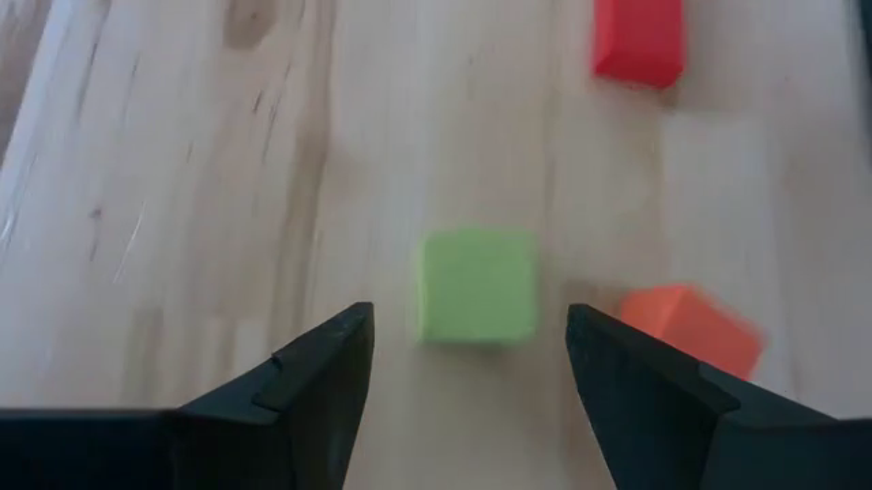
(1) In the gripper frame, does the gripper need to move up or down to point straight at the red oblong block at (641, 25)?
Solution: up
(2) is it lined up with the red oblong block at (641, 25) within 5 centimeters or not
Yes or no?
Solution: no
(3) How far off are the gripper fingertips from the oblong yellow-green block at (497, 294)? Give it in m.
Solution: 0.022
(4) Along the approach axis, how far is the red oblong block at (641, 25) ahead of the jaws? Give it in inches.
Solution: 3.4
